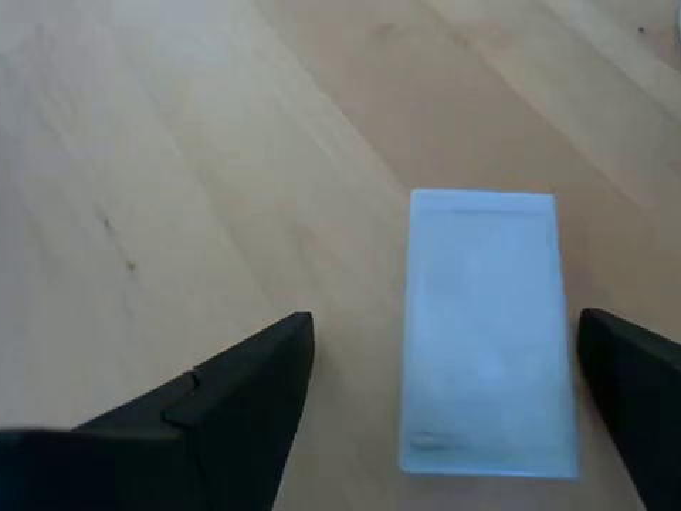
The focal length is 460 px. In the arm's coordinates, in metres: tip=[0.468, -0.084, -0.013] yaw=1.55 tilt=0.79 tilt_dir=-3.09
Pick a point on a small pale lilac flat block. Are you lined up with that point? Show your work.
Small pale lilac flat block: at (488, 330)
Where the gripper would land if lowered straight down: (451, 331)
Offset right in the image ~ 0.007 m
Offset up in the image ~ -0.002 m
Image right, in the arm's axes = (cos(yaw), sin(yaw)) = (cos(1.55), sin(1.55)) = (0.021, 1.000)
Image up, in the arm's axes = (-sin(yaw), cos(yaw)) = (-1.000, 0.021)
Move = offset right * image right + offset up * image up = 0.007 * (0.021, 1.000) + (-0.002) * (-1.000, 0.021) = (0.002, 0.007) m
Target = tip + move = (0.468, -0.084) + (0.002, 0.007) = (0.470, -0.077) m
Distance to move = sqrt(0.002**2 + 0.007**2) = 0.007 m
Lined up (within 0.02 m)? 0.007 < 0.02, so yes
